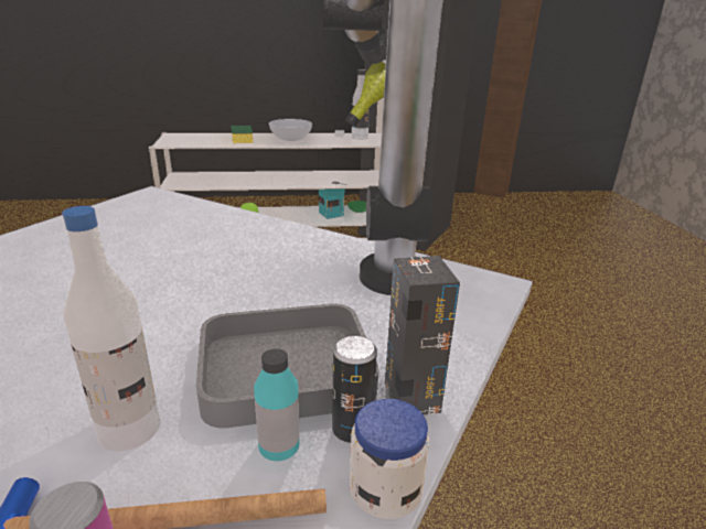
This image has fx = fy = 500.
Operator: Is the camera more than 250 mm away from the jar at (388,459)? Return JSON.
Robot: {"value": true}
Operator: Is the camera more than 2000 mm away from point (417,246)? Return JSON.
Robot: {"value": true}
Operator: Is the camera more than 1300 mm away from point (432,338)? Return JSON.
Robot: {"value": false}
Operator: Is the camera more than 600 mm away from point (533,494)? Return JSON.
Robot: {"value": true}
